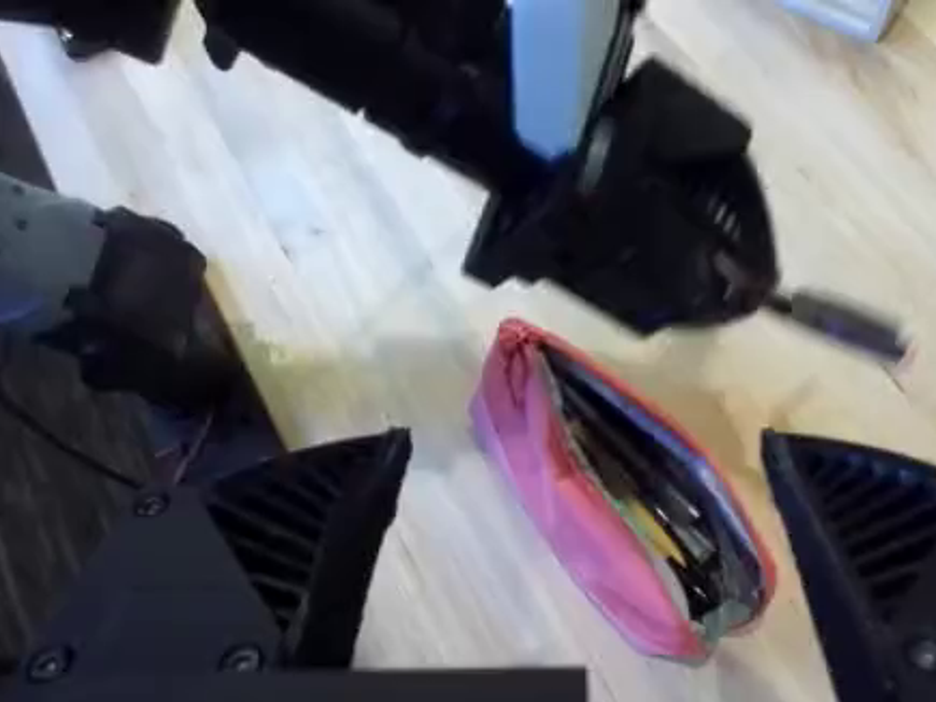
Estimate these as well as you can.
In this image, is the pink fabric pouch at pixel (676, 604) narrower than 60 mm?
no

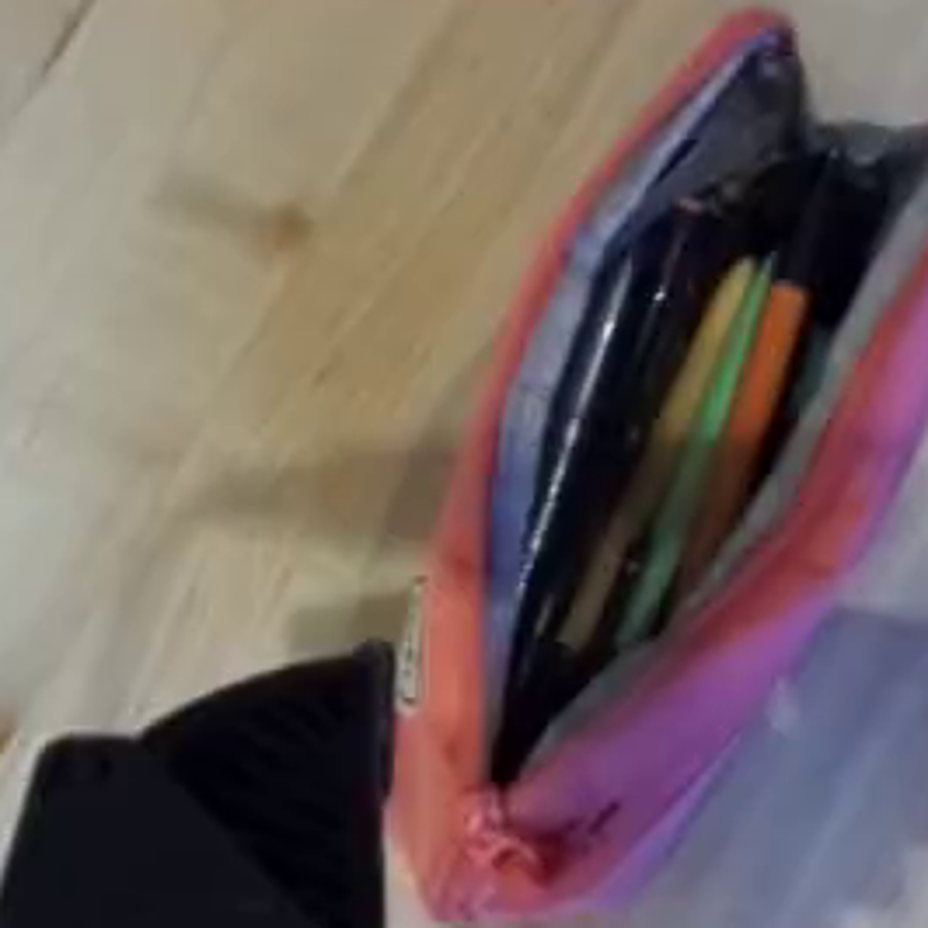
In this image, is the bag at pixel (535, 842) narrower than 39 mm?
no

